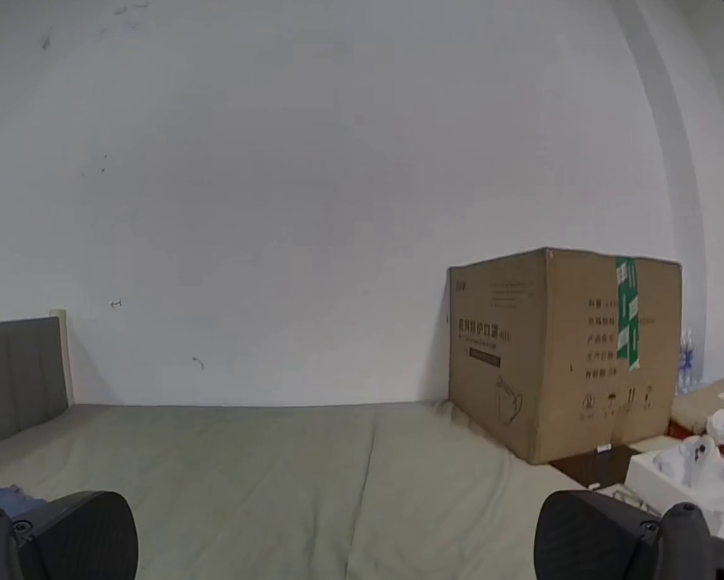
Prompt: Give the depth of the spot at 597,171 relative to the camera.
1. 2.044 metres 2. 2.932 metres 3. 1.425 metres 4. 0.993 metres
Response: 3

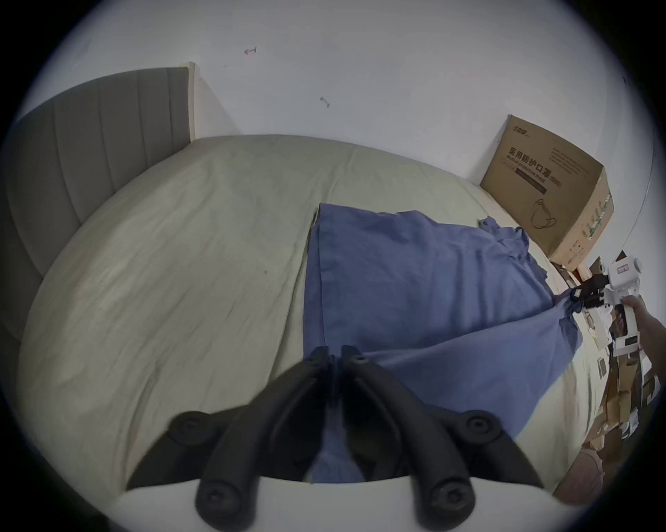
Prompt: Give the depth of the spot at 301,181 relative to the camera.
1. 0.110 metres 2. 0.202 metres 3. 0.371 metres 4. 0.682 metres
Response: 3

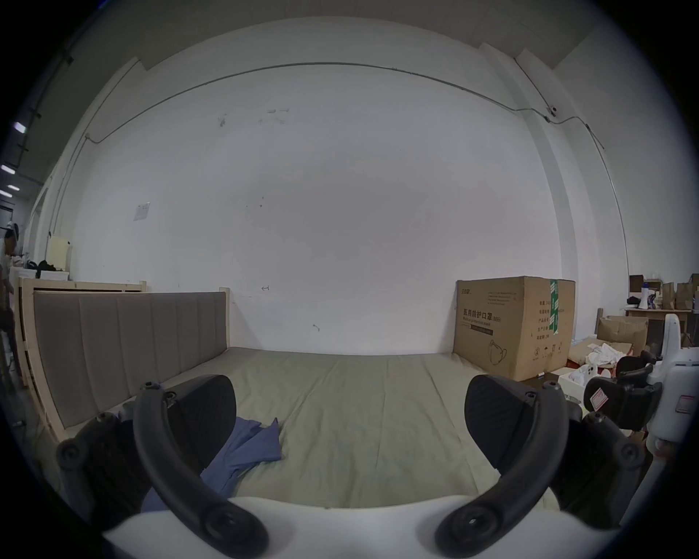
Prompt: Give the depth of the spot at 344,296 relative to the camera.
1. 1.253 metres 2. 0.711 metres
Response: 1

